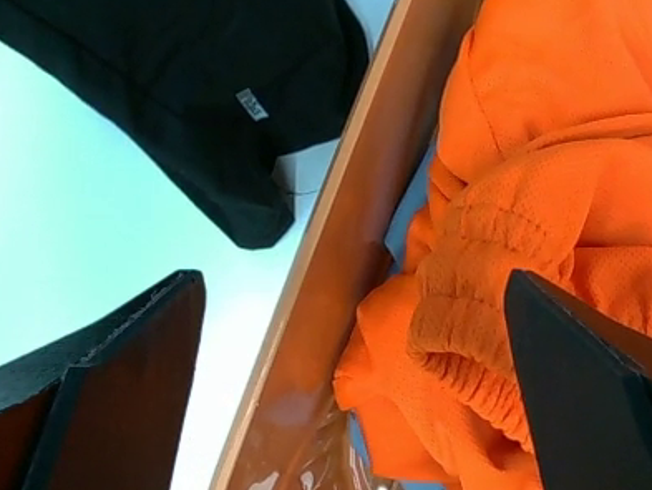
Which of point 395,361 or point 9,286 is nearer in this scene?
point 395,361

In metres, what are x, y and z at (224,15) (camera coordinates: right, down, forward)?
(-0.043, -0.097, 0.271)

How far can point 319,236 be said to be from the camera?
0.776 ft

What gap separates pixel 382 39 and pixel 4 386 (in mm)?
188

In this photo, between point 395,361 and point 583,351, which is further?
point 395,361

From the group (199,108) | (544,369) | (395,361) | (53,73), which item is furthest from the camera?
(199,108)

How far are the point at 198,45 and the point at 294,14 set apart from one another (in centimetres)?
5.6

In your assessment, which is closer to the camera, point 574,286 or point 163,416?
point 163,416

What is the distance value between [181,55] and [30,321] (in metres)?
0.27

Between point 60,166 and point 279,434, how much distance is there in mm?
289

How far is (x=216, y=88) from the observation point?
29.7 cm

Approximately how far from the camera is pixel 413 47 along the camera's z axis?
251 millimetres

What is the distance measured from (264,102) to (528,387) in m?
0.24

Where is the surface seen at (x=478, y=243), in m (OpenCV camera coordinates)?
(0.043, -0.001, 0.181)

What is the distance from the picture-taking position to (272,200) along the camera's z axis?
38.2 cm

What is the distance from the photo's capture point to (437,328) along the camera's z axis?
171 millimetres

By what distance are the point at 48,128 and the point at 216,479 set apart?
1.067 ft

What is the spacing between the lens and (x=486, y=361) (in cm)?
16.2

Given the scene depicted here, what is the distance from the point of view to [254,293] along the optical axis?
420 millimetres

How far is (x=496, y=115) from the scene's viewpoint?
9.02 inches

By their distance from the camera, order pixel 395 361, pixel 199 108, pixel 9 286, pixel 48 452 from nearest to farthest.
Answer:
pixel 48 452, pixel 395 361, pixel 199 108, pixel 9 286

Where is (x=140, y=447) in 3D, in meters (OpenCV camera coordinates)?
(-0.031, 0.034, 0.112)

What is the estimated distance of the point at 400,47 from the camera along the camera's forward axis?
23.8 cm
